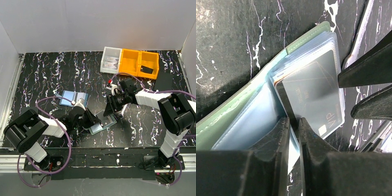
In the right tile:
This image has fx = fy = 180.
Please say if the card holder @ column 208, row 128 is on the left or right of the tool. -> left
Right or left: which way to slide the gripper toward the grey-blue card @ column 314, row 98? -> right
In gripper-forward terms, how far away is the grey-blue card @ column 314, row 98 from the tips in millimetres? -> 15
